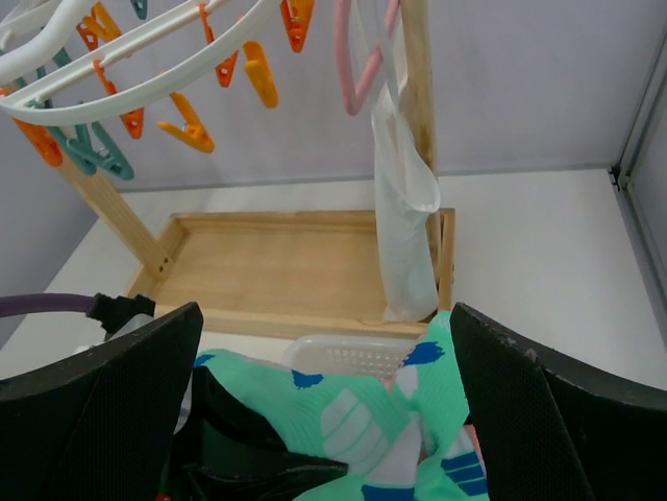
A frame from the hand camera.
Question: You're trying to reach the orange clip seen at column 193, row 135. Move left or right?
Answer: left

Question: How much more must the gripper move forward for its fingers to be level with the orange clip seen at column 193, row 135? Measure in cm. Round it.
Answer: 23 cm

